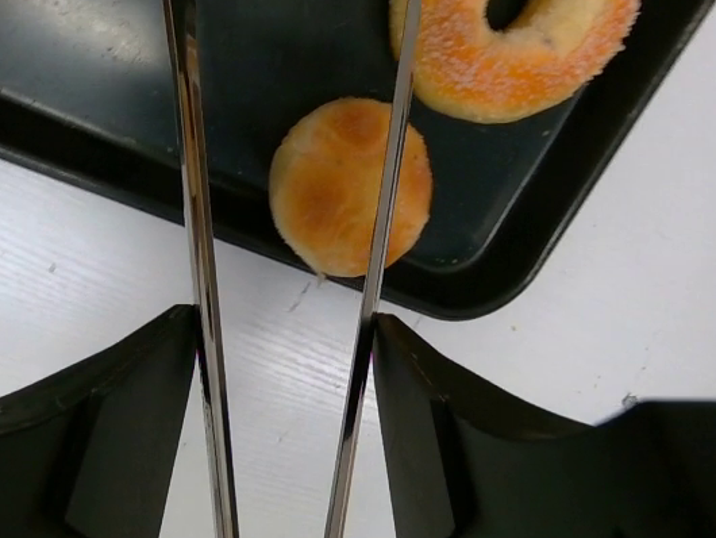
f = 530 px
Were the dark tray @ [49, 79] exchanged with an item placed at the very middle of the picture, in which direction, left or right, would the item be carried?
left
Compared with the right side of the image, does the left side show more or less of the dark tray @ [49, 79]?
more
